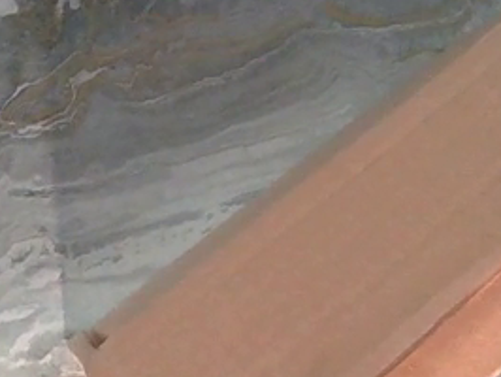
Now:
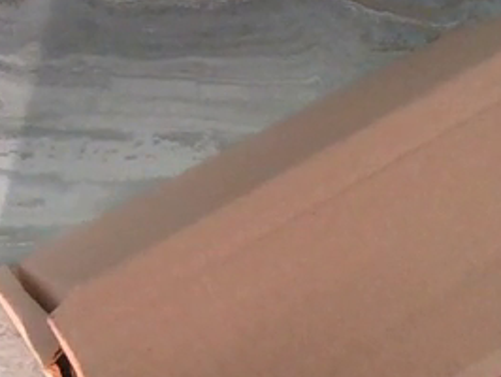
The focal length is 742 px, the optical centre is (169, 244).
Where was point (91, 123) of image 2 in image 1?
[163, 213]
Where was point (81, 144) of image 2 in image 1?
[161, 233]
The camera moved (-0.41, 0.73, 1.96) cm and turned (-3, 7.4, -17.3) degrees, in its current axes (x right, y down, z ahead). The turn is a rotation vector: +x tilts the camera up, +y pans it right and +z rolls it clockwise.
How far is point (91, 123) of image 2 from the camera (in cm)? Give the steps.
In image 1: (163, 213)
Lens distortion: small
Without the rotation = (163, 213) rotated by (3, -7.4, 17.3) degrees = (83, 159)
Disparity in y = 159 - 123 = 36 px
Pixels from centre = 159 - 244 = -85 px
Depth = (focal length · move down - pixels from centre · move ahead) / disparity = (742 · 0.73 - (-85) · 1.96) / 36 = (541.66 - (-166.6)) / 36 = 708.26 / 36 = 19.7 cm
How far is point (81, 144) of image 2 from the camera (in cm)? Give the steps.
In image 1: (161, 233)
Lens distortion: small
Without the rotation = (161, 233) rotated by (3, -7.4, 17.3) degrees = (75, 178)
Disparity in y = 178 - 144 = 34 px
Pixels from centre = 178 - 244 = -66 px
Depth = (focal length · move down - pixels from centre · move ahead) / disparity = (742 · 0.73 - (-66) · 1.96) / 34 = (541.66 - (-129.36)) / 34 = 671.02 / 34 = 19.7 cm
